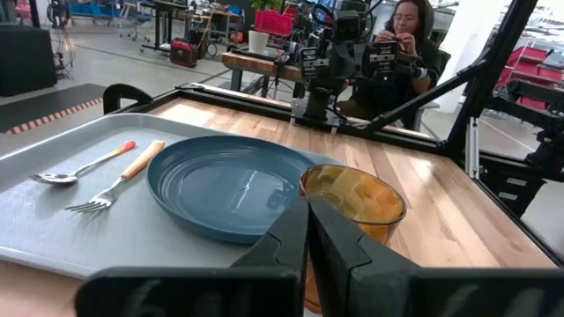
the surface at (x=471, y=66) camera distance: 675 millimeters.
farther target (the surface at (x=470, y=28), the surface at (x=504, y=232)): The surface at (x=470, y=28).
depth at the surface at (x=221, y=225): 341 millimeters.
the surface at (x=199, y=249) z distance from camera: 303 millimeters.
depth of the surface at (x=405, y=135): 786 millimeters.
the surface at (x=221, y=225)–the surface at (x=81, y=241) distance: 141 millimeters.
